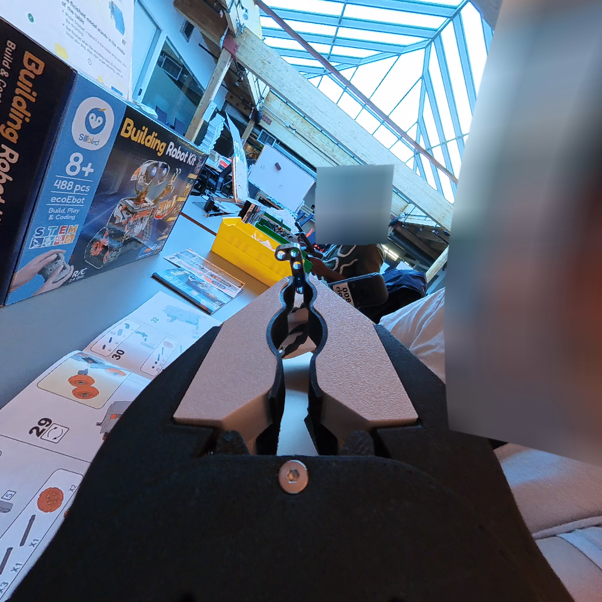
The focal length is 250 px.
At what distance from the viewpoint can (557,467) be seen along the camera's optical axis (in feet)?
0.840

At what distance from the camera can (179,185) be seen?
0.436 metres

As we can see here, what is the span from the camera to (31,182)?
20.4 cm

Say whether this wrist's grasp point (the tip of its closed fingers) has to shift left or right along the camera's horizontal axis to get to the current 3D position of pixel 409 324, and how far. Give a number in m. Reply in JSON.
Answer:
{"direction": "right", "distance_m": 0.204}

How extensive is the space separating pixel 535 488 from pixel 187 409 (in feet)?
1.209

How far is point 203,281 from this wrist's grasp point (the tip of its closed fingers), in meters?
0.437

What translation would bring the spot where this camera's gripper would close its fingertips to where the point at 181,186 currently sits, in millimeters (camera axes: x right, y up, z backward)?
(-209, 187, -289)

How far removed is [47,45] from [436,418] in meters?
0.485

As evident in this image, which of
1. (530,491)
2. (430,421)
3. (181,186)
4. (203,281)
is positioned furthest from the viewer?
(203,281)

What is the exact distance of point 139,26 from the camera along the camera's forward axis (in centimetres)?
464.6

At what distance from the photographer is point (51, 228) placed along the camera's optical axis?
0.243 m

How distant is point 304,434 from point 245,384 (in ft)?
1.019

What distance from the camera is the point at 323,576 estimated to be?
3.9 cm

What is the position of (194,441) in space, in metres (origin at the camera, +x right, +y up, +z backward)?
(-0.025, -0.033, -0.060)

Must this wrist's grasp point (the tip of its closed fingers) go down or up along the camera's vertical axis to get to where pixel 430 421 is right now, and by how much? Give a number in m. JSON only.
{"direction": "down", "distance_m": 0.045}

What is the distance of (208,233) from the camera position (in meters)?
0.872

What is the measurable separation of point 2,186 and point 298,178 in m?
4.148

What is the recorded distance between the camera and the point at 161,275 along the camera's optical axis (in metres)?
0.453

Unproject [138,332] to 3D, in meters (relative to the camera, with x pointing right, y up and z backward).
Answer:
(-0.200, -0.038, -0.312)

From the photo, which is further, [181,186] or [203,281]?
[203,281]

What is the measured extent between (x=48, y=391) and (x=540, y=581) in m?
0.282

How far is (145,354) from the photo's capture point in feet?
0.946

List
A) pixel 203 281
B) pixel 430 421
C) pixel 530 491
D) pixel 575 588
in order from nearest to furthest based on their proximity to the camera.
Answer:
pixel 430 421, pixel 575 588, pixel 530 491, pixel 203 281

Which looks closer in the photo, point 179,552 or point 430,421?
point 179,552

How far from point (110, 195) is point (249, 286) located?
16.24 inches

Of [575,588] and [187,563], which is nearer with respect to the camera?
[187,563]

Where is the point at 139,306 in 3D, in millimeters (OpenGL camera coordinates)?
(-230, -8, -359)
